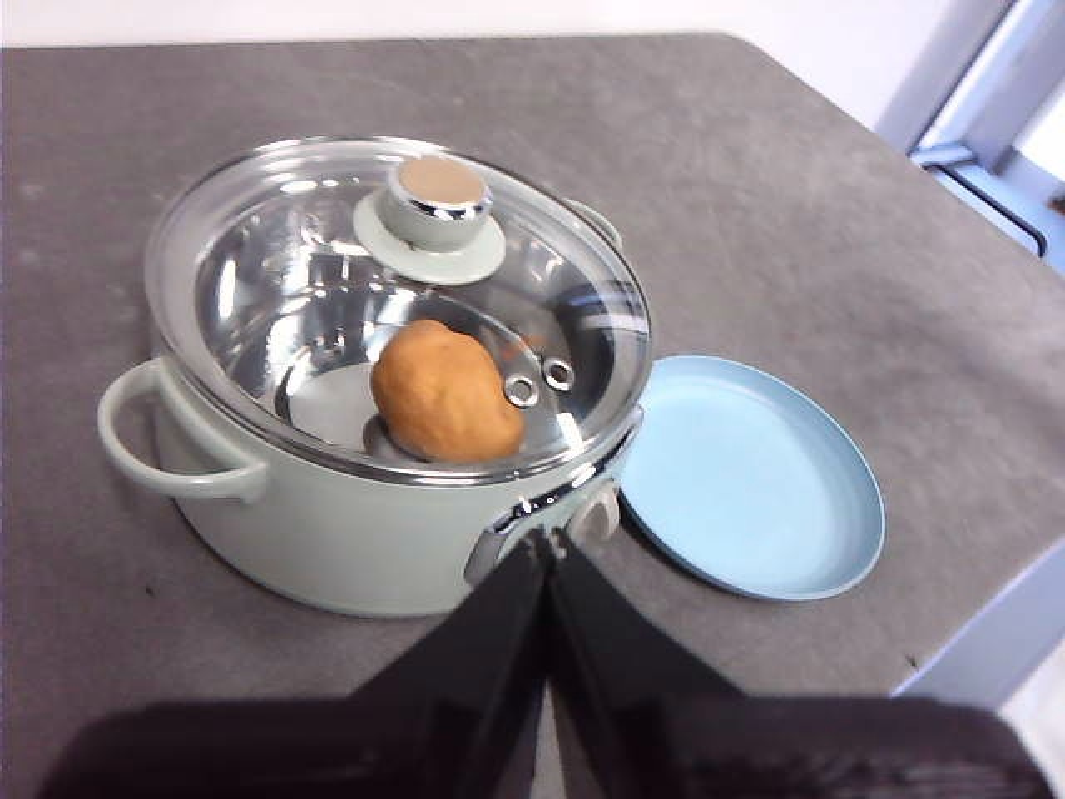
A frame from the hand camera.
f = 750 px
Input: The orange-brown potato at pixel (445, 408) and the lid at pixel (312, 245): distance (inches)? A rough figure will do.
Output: 5 inches
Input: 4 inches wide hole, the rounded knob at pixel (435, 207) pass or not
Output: Yes
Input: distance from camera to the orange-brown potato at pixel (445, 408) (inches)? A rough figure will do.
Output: 15 inches
